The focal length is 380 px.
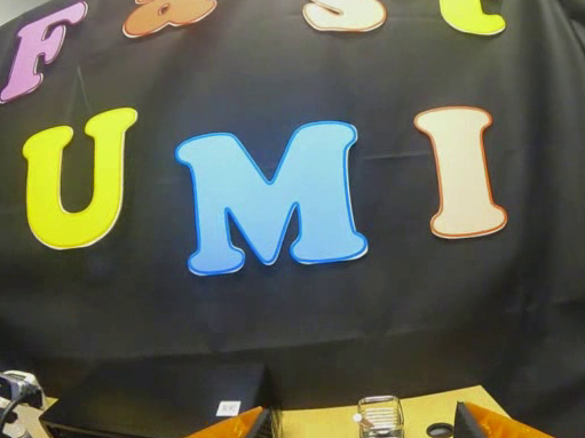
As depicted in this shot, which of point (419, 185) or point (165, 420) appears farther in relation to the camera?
point (419, 185)

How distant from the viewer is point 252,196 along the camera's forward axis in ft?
2.17

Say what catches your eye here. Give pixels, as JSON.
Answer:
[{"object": "small wire holder", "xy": [380, 424]}]

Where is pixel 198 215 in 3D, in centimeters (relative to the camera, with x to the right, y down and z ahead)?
(-17.3, -1.0, 66.0)

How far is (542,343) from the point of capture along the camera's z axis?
0.62 m

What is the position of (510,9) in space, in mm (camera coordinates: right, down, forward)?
(517, -650, 681)

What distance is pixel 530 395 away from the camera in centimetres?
61.0

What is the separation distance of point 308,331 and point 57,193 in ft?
1.99

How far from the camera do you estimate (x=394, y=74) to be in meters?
0.68

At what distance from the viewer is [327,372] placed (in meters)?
0.66

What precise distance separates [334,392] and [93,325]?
20.76 inches

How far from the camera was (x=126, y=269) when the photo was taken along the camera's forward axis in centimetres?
65.7

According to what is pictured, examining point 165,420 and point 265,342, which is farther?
point 265,342

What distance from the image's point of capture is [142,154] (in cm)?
66.4

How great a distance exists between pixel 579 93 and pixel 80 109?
3.642 feet

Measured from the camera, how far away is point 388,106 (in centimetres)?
67.3

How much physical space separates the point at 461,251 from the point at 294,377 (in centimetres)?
43.9
